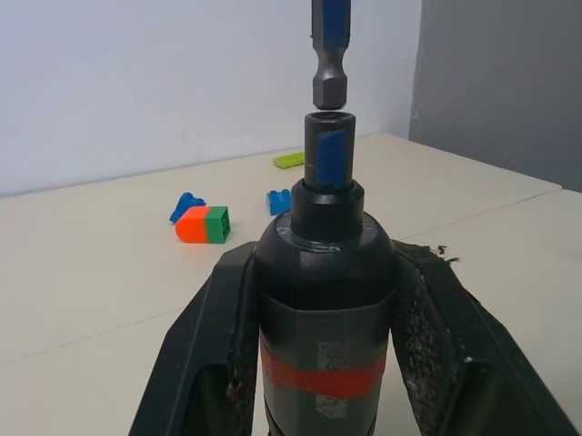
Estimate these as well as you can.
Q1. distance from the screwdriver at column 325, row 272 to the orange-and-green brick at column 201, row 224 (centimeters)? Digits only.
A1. 31.3

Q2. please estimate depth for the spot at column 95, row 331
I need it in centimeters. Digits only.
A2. 26.6

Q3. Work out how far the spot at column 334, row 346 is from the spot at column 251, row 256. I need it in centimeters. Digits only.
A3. 2.7

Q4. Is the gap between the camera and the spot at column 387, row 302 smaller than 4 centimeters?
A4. no

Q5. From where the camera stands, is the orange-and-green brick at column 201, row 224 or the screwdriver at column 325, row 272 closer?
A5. screwdriver

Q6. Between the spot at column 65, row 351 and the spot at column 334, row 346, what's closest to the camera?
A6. spot at column 334, row 346

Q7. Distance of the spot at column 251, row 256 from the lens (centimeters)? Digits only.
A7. 8.3

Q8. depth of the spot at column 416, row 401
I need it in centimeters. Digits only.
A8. 7.1

